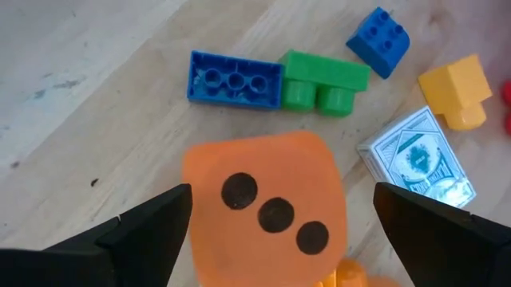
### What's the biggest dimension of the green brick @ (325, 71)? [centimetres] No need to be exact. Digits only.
7

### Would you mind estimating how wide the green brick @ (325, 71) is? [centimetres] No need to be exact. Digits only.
2

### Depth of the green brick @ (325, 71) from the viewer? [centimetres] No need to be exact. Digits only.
18

